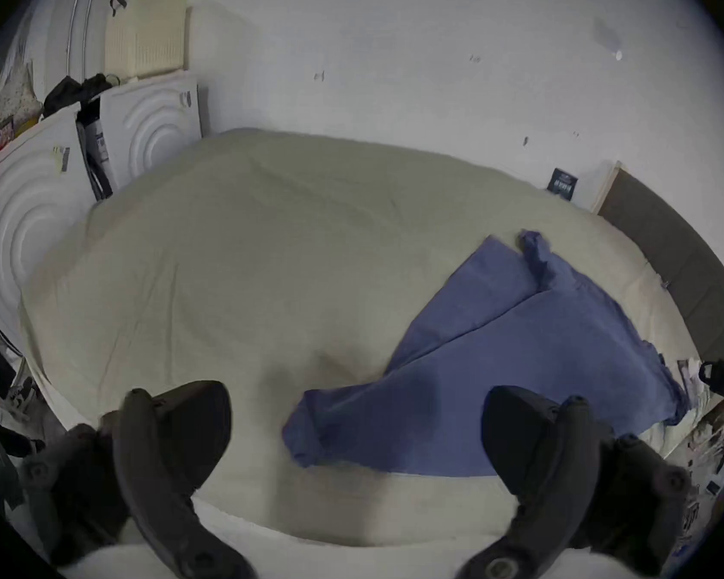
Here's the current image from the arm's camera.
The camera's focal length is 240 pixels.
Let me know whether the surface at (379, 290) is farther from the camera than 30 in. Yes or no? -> No
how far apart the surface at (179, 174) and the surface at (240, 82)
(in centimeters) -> 71.2 cm
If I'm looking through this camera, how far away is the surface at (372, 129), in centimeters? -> 91.5 cm.
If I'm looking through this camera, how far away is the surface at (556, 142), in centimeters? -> 76.8 cm, roughly.
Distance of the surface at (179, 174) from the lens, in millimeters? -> 515 mm or so.
